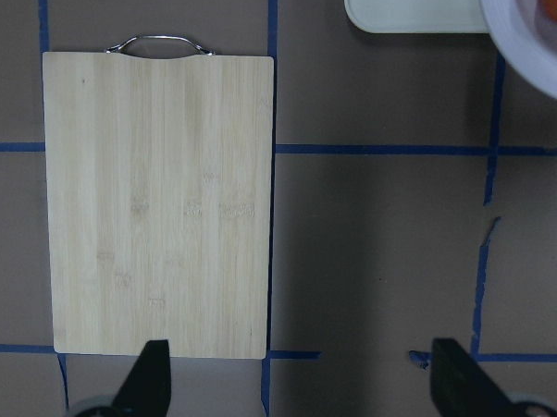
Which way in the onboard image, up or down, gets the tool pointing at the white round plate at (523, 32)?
Up
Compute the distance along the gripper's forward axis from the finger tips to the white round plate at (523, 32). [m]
0.191 m
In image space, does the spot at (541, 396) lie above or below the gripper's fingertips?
Below
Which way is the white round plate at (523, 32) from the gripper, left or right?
Right
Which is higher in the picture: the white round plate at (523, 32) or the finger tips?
The white round plate at (523, 32)
